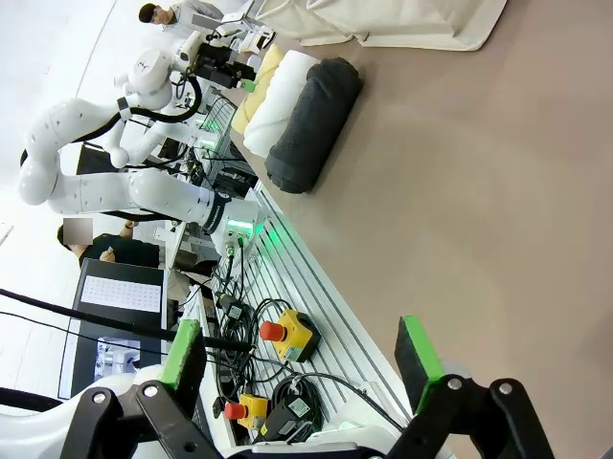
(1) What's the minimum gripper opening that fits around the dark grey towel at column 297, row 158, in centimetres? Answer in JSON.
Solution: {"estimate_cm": 7.4}
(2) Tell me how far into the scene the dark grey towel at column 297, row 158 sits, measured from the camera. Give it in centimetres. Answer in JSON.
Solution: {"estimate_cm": 48.3}
